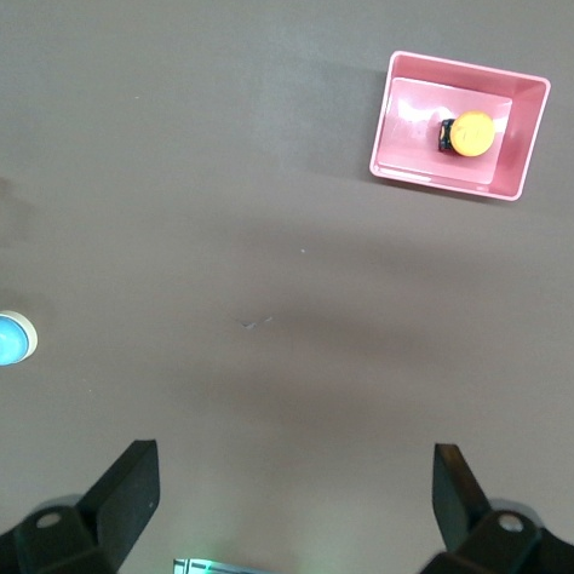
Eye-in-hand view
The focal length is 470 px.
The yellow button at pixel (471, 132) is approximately 3.9 cm in width.
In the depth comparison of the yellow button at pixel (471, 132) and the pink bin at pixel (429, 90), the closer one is the yellow button.
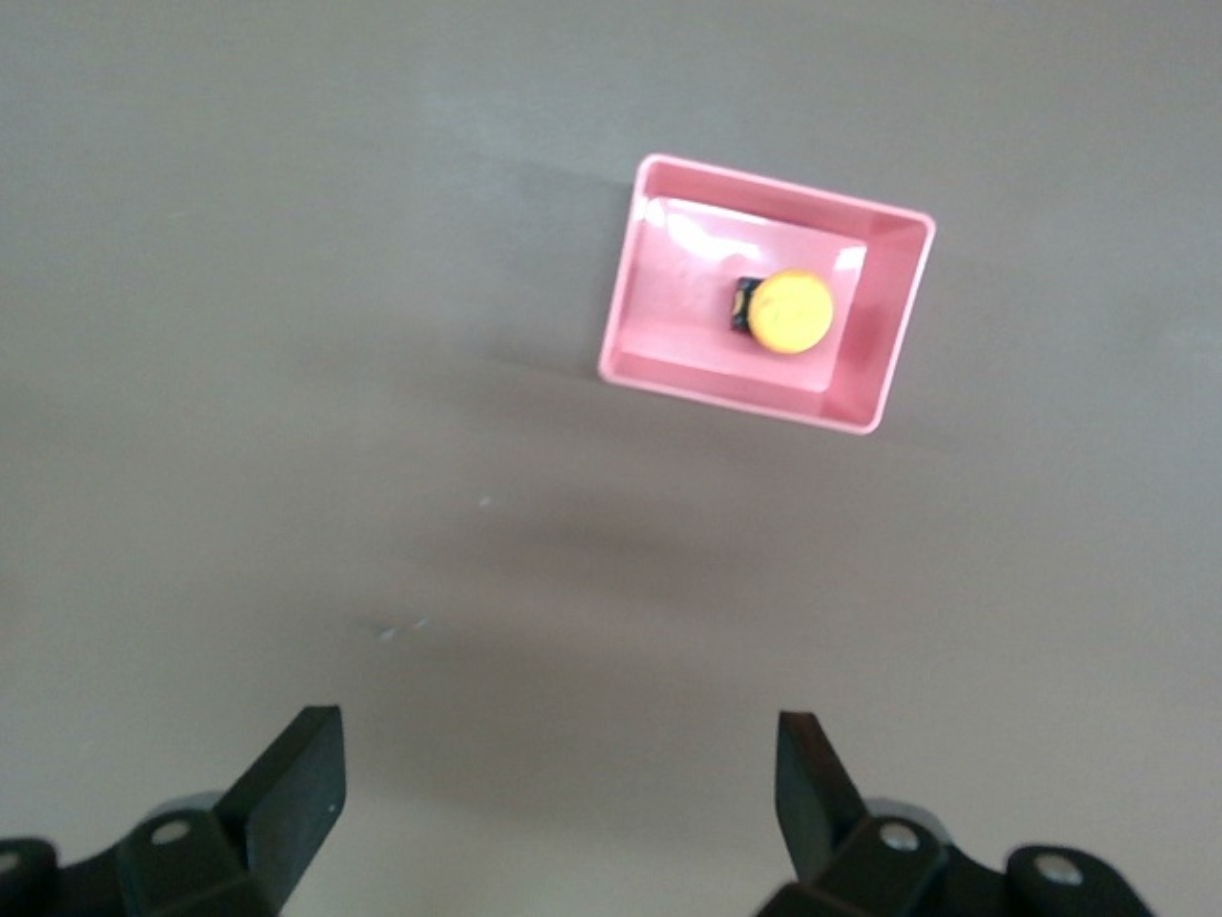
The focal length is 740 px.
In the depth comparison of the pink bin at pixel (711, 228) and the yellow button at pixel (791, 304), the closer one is the yellow button.
